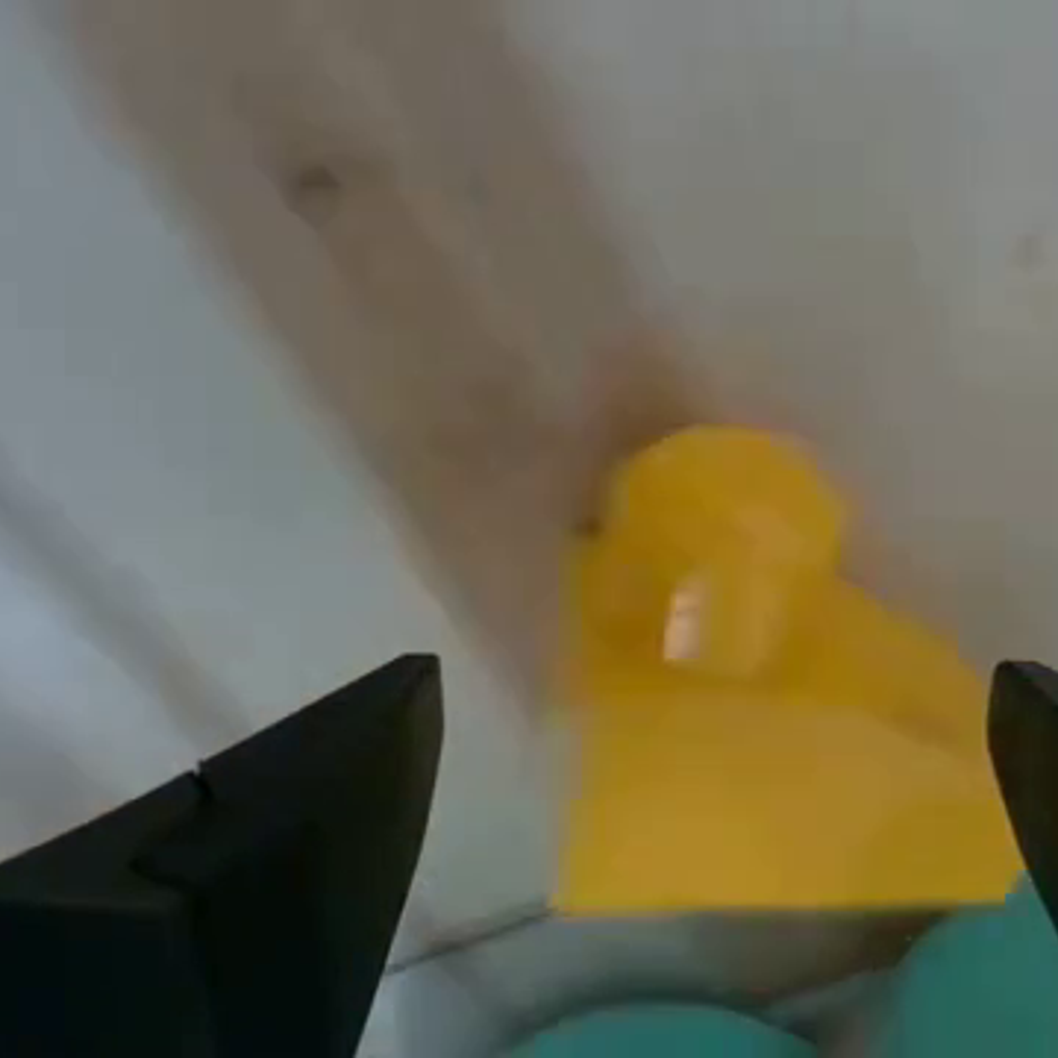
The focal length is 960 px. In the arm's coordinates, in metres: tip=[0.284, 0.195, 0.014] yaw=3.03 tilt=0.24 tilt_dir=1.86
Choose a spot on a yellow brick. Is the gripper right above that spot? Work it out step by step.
Yellow brick: at (762, 706)
Spot straight below the gripper: (719, 695)
Offset right in the picture: about 0.005 m
Offset up in the picture: about -0.001 m
Picture right, in the arm's axes = (cos(yaw), sin(yaw)) = (cos(3.03), sin(3.03)) = (-0.994, 0.111)
Picture up, in the arm's axes = (-sin(yaw), cos(yaw)) = (-0.111, -0.994)
Move = offset right * picture right + offset up * picture up = 0.005 * (-0.994, 0.111) + (-0.001) * (-0.111, -0.994) = (-0.005, 0.002) m
Target = tip + move = (0.284, 0.195) + (-0.005, 0.002) = (0.279, 0.197) m
Length of the move = sqrt((-0.005)^2 + 0.002^2) = 0.005 m
Lined up (within 0.02 m)? 0.005 < 0.02, so yes
